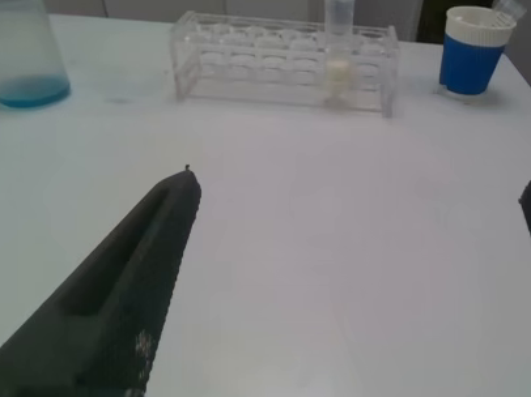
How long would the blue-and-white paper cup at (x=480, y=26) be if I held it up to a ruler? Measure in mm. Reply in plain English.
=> The physical length of the blue-and-white paper cup at (x=480, y=26) comes to roughly 101 mm.
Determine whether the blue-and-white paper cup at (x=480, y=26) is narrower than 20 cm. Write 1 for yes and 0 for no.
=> 1
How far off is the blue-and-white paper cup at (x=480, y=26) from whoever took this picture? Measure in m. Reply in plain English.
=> The range from the camera to the blue-and-white paper cup at (x=480, y=26) is 0.450 m.
